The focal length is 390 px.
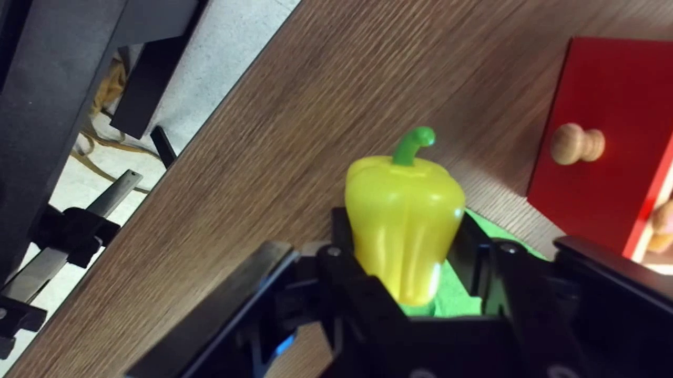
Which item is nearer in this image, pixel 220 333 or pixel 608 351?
pixel 220 333

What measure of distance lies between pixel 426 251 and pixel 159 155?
0.915 meters

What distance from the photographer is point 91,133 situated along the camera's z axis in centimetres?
87.7

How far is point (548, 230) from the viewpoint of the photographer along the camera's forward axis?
0.297 m

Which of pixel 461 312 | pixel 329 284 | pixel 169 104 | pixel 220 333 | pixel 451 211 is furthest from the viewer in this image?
pixel 169 104

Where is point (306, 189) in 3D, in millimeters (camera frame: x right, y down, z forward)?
(-21, -1, 259)

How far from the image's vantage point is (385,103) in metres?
0.242

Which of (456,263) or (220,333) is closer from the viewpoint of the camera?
(220,333)

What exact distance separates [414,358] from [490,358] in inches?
0.88

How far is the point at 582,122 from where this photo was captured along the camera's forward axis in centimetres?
22.4

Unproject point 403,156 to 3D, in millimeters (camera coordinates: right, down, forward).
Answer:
(26, -13, 153)

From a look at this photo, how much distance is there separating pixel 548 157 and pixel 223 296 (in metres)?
0.234

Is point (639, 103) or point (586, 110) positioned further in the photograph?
point (586, 110)

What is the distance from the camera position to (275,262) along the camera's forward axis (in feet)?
0.379

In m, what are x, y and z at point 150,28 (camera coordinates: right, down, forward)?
(-0.279, -0.244, 0.577)

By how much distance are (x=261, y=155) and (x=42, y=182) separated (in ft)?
0.443

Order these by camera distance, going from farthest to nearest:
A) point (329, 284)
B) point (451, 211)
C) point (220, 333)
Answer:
point (451, 211)
point (329, 284)
point (220, 333)

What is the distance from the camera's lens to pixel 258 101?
0.764ft

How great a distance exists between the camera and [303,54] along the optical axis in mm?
225

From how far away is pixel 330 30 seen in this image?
0.221 metres

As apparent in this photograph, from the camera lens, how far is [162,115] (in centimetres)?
89.7

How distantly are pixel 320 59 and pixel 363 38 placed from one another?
1.08 inches

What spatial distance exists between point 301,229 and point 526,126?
16.8cm
